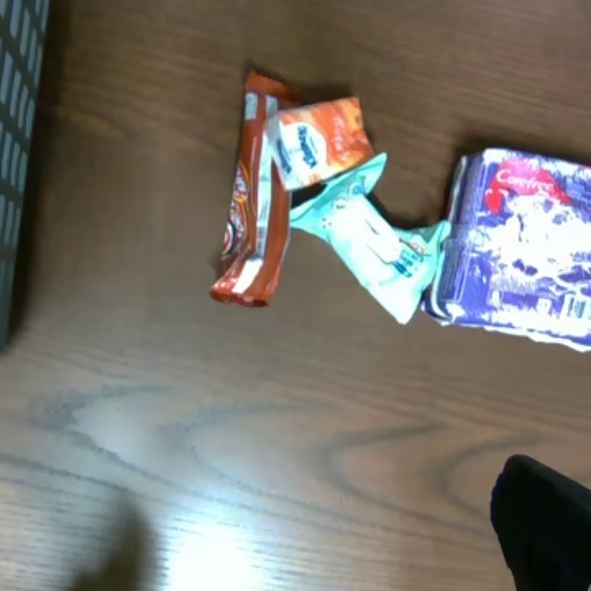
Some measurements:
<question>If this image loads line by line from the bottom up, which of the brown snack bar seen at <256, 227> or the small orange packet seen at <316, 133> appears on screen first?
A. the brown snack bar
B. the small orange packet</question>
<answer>A. the brown snack bar</answer>
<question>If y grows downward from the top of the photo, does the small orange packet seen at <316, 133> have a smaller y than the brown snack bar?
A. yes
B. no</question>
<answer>A. yes</answer>
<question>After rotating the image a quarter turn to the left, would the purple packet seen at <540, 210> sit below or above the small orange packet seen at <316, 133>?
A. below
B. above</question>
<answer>B. above</answer>
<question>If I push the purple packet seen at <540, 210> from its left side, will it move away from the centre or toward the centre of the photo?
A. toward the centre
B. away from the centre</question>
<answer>B. away from the centre</answer>
